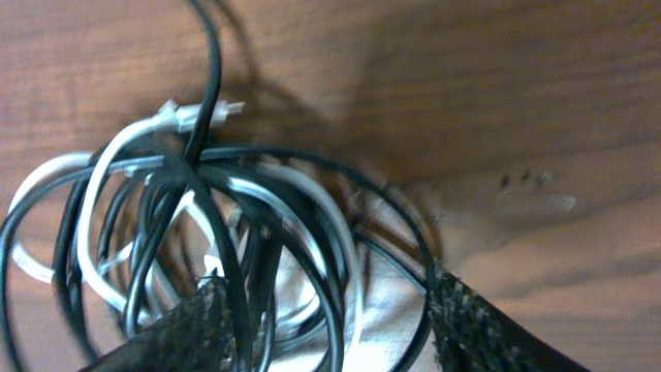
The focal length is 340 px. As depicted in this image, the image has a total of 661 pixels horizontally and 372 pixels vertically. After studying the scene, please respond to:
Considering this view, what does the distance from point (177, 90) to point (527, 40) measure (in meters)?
0.140

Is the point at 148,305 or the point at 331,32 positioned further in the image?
the point at 148,305

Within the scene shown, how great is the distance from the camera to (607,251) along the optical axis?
0.121m

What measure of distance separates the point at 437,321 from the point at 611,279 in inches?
3.22

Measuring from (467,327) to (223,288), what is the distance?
0.058 metres

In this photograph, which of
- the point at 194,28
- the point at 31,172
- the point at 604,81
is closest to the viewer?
the point at 604,81

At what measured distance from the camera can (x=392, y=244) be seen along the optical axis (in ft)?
0.447

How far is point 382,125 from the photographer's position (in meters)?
0.131

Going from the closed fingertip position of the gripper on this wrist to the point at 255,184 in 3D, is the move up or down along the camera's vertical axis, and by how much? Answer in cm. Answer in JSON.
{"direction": "up", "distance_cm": 3.5}

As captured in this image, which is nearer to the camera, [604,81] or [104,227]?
[604,81]

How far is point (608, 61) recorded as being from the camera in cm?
11.4

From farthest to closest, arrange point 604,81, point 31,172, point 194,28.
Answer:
point 31,172 → point 194,28 → point 604,81

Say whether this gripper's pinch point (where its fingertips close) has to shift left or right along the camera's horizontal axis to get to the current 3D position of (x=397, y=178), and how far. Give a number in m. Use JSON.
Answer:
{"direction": "right", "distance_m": 0.028}

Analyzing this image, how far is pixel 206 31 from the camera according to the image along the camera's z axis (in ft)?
0.460

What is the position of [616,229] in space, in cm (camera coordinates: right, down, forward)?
(10.4, 1.6, 12.0)

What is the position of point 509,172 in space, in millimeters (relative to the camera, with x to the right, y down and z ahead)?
(68, -5, 124)

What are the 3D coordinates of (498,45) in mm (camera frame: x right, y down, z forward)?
(62, -50, 120)

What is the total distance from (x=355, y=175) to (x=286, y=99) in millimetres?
42

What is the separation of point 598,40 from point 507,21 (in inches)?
1.20

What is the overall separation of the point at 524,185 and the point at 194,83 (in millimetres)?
139

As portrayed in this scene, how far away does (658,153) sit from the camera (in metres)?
0.114

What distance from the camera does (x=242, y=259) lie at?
138 mm

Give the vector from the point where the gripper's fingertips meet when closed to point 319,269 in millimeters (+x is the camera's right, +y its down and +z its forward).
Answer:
(-3, -1, 38)

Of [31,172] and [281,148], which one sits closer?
[281,148]

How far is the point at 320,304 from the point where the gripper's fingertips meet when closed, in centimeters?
4.0

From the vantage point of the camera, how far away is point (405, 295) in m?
0.138

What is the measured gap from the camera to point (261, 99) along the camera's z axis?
0.457ft
